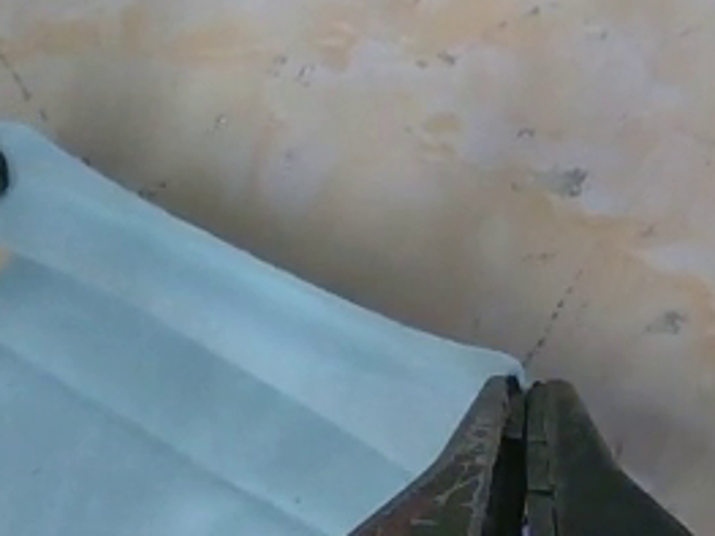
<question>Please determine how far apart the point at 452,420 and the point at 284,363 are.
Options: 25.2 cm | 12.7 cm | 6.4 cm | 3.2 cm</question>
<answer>3.2 cm</answer>
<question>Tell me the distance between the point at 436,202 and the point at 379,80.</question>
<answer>2.7 cm</answer>
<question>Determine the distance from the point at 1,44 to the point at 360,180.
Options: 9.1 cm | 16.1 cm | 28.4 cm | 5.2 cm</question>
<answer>9.1 cm</answer>
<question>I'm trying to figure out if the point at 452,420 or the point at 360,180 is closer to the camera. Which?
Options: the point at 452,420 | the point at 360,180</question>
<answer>the point at 452,420</answer>
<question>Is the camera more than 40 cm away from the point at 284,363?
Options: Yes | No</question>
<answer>No</answer>
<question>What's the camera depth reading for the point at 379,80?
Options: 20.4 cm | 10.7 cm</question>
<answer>20.4 cm</answer>
